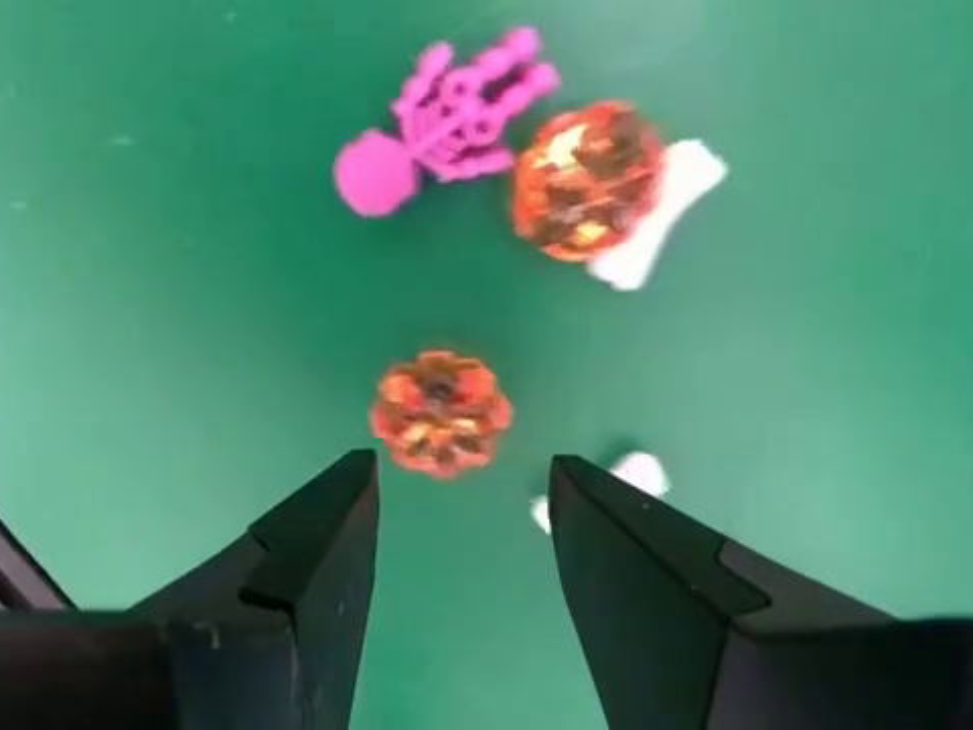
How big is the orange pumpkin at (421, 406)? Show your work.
Real size ≈ 2.2 cm
Edges: (376, 392), (501, 433)
Size in the image = √((501 - 376)² + (433 - 392)²) = 132 px
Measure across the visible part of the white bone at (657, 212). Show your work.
Real size ≈ 2.4 cm
Edges: (604, 282), (707, 147)
Size in the image = √((707 - 604)² + (282 - 147)²) = 170 px
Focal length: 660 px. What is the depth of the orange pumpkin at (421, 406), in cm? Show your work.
Depth = focal length · real size / size in the image = 660 · 2.2 / 132 = 11.0 cm
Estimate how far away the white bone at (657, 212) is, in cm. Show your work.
Depth = focal length · real size / size in the image = 660 · 2.4 / 170 = 9.3 cm
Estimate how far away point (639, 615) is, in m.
0.07
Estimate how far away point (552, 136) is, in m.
0.09
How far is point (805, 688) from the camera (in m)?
0.05
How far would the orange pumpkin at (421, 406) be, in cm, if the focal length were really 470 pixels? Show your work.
Depth = focal length · real size / size in the image = 470 · 2.2 / 132 = 7.8 cm
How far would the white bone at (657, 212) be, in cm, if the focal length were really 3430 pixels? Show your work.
Depth = focal length · real size / size in the image = 3430 · 2.4 / 170 = 48.4 cm
